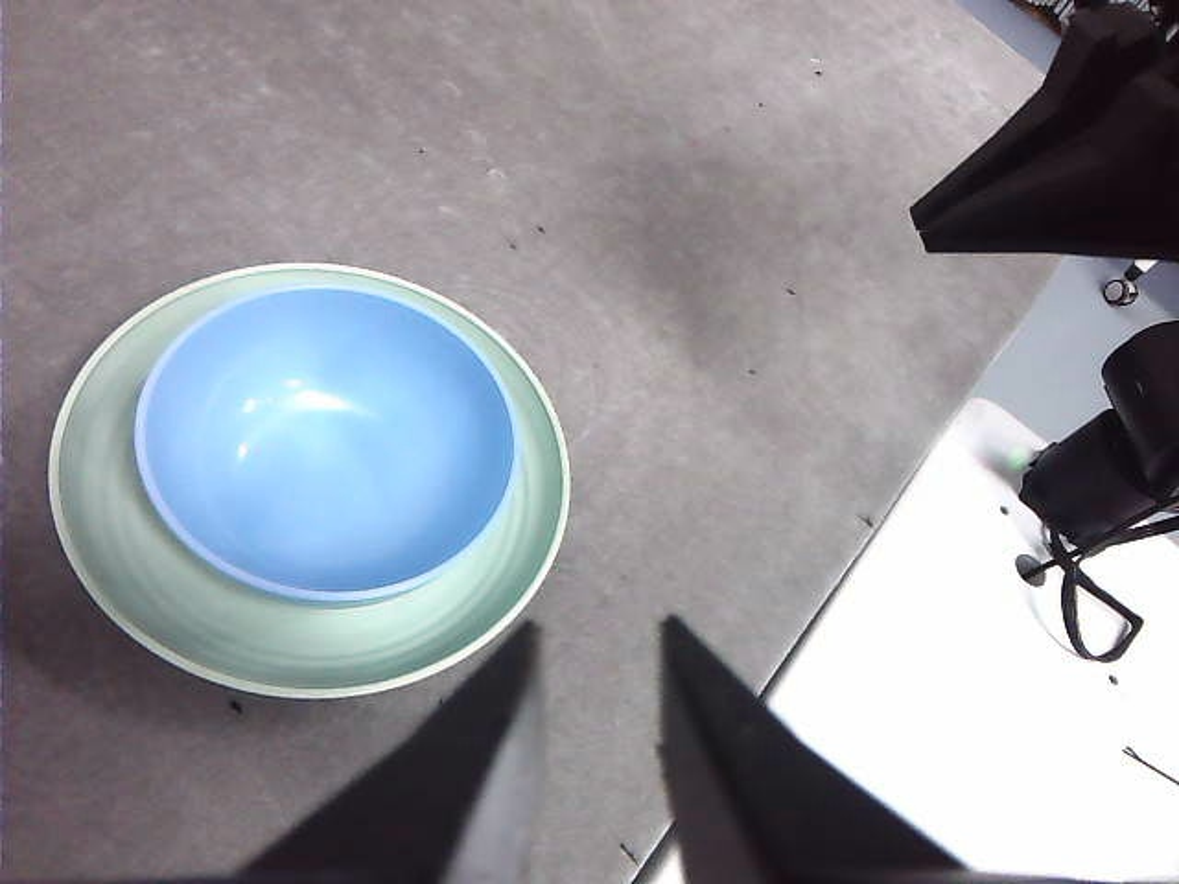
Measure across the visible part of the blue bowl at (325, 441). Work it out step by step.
Physical size ≈ 14.0 cm
Edges: (135, 444), (514, 444)
Size in pixels = 514 − 135 = 379 px
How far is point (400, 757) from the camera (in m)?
0.084
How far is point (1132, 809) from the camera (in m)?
0.423
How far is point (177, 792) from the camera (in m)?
0.289
